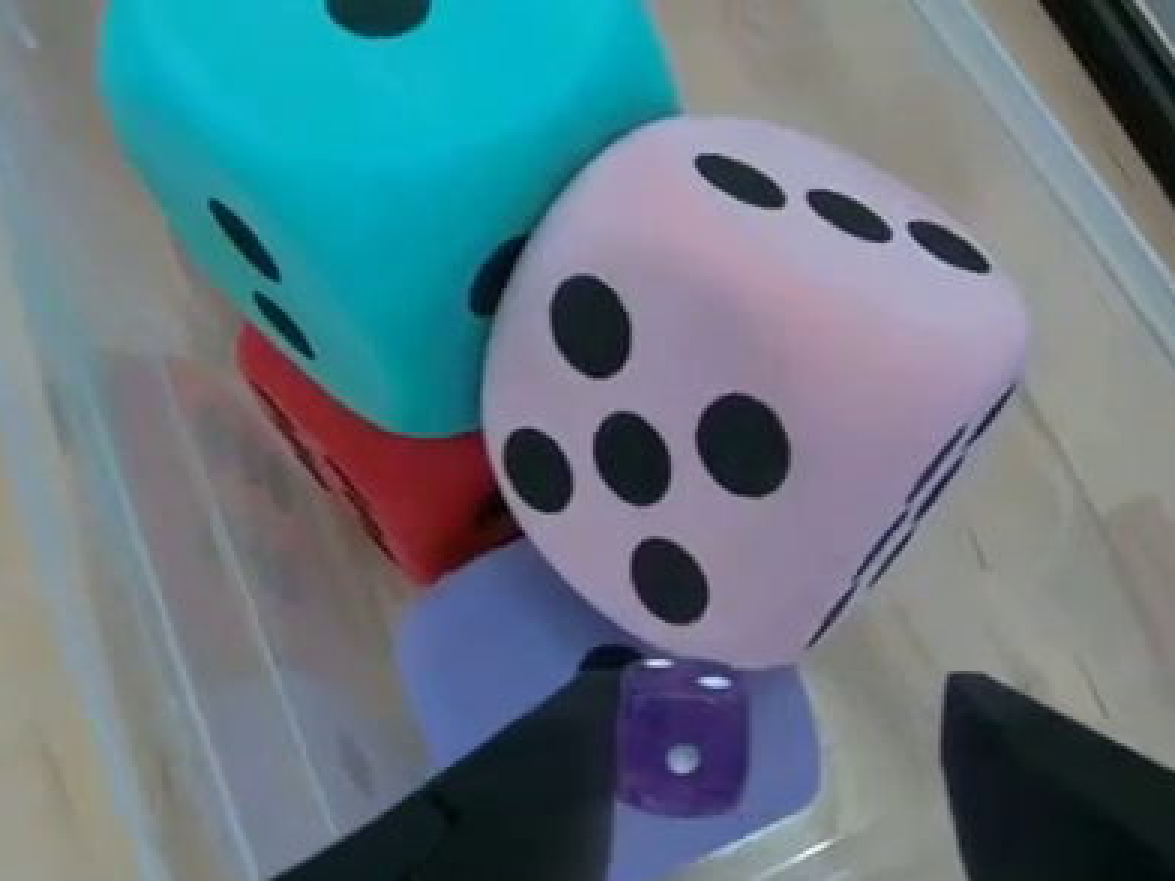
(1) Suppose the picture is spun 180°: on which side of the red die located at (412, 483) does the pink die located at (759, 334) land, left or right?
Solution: left
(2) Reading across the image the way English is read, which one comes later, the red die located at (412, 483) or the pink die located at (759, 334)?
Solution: the pink die
